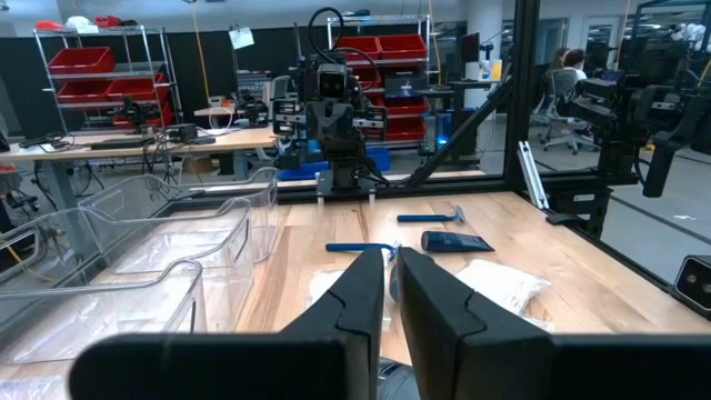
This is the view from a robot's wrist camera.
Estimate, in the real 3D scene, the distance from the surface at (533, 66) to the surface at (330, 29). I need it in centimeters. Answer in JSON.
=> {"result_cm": 405}
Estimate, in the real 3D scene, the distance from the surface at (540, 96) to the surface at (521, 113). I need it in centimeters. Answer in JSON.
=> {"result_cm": 515}
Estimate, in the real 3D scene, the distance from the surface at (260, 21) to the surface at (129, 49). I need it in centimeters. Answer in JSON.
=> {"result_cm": 159}
